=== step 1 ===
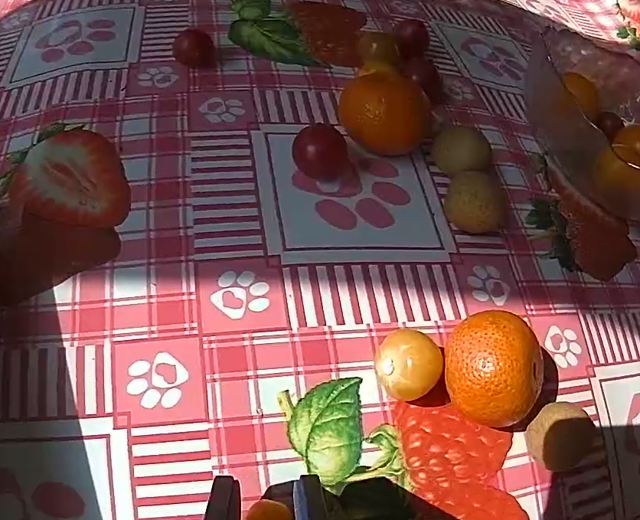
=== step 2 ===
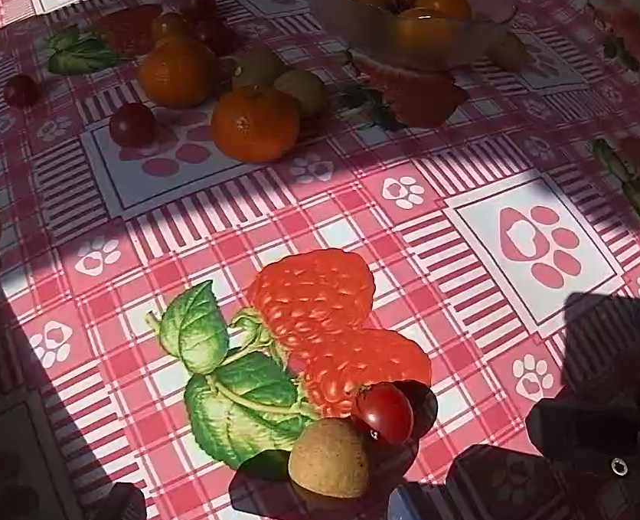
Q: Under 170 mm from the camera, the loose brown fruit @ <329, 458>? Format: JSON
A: {"answer": true}
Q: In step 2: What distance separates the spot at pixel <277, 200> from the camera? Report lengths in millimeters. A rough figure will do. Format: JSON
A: {"answer_mm": 197}
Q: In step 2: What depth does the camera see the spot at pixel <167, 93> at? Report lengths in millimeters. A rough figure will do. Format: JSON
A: {"answer_mm": 206}
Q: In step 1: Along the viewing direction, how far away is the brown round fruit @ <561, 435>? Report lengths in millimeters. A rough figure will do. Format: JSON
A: {"answer_mm": 135}
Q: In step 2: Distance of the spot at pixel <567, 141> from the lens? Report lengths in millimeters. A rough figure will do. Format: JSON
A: {"answer_mm": 249}
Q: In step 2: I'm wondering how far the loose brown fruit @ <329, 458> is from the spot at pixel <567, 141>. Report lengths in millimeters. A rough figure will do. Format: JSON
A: {"answer_mm": 233}
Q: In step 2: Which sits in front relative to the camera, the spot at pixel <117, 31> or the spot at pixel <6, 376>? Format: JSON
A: {"answer": "spot at pixel <6, 376>"}
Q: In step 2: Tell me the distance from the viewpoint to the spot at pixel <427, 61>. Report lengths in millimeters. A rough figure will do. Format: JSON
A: {"answer_mm": 242}
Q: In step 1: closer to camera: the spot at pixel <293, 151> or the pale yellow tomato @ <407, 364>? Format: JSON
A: {"answer": "pale yellow tomato @ <407, 364>"}
